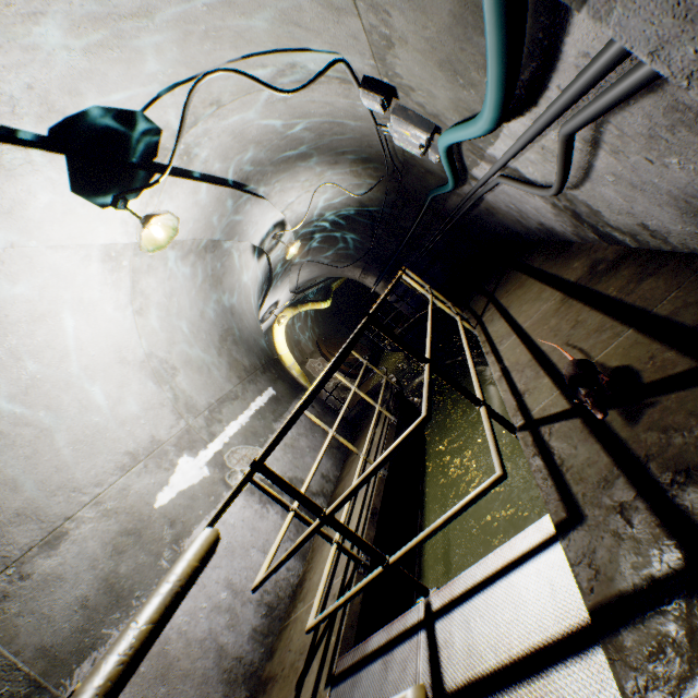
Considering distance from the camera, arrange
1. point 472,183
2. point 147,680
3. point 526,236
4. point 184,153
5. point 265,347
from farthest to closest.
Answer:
point 265,347 > point 526,236 > point 472,183 > point 184,153 > point 147,680

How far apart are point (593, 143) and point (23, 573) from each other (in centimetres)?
469

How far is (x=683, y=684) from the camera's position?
2.99ft

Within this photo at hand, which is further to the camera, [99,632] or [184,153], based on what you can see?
[184,153]

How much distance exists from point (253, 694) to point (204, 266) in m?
5.14

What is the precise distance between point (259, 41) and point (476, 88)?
61.3 inches

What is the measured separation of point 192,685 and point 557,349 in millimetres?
3949

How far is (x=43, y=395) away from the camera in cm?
327

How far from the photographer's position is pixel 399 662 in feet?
6.06

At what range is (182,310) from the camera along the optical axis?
511 centimetres

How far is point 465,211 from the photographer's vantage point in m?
5.27

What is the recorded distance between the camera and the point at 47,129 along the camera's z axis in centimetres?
247

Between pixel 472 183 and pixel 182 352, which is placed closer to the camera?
pixel 472 183

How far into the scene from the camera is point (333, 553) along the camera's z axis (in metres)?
2.90

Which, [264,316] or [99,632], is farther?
[264,316]

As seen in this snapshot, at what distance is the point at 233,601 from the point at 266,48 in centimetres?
482

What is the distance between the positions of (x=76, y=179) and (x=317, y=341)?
550 inches

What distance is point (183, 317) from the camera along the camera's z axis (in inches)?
202

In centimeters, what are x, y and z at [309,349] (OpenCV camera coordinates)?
(-180, 2, 1582)

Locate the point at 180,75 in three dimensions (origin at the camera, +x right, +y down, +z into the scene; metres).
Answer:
(-1.28, -2.08, 2.65)

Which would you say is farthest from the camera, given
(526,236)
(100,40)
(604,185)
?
(526,236)

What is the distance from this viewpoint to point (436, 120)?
9.59 feet

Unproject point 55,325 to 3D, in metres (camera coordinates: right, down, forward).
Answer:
(-2.83, -0.23, 3.37)
